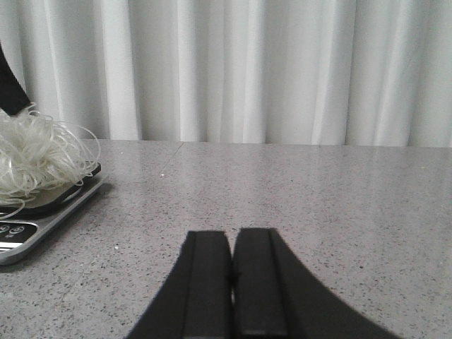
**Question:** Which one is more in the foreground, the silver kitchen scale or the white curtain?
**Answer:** silver kitchen scale

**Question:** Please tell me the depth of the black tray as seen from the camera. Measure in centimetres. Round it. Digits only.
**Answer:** 35

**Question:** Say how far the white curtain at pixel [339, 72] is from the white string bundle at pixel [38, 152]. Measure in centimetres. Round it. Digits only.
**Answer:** 54

